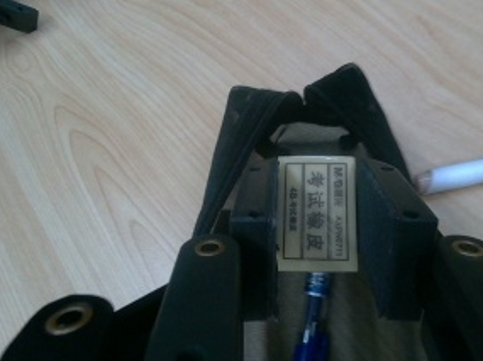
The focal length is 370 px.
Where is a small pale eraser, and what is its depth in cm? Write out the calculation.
Position in the image: (317, 236)
Edge pixels: (316, 156), (316, 272)
Size in the image = 272 - 156 = 116 px
Actual size: about 3.1 cm
Depth = focal length * actual size / size in the image = 370 * 3.1 / 116 = 9.9 cm
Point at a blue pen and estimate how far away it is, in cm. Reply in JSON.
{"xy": [312, 348], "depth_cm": 17.1}
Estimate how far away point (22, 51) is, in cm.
29.6
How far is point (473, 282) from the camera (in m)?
0.061
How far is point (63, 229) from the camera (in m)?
0.224
